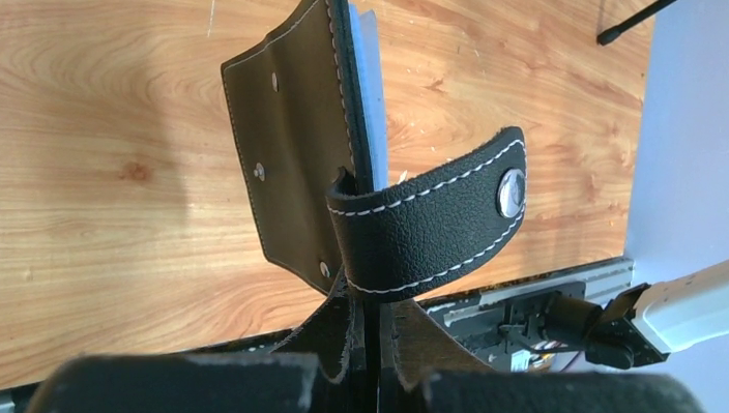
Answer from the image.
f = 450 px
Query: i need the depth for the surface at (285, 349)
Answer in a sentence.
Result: It's roughly 7.9 centimetres from the lens.
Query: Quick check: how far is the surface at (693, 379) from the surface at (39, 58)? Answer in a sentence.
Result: I get 93.1 centimetres.
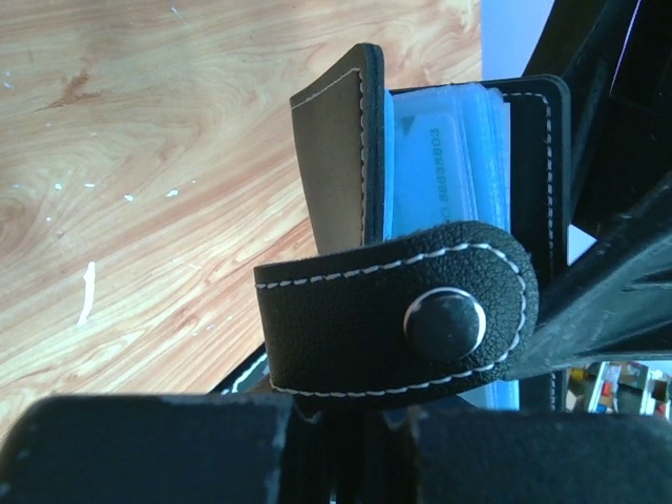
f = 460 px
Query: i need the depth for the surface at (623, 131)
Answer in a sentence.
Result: It's roughly 14.5 centimetres from the lens.
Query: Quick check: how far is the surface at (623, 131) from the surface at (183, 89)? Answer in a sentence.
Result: I get 22.2 centimetres.
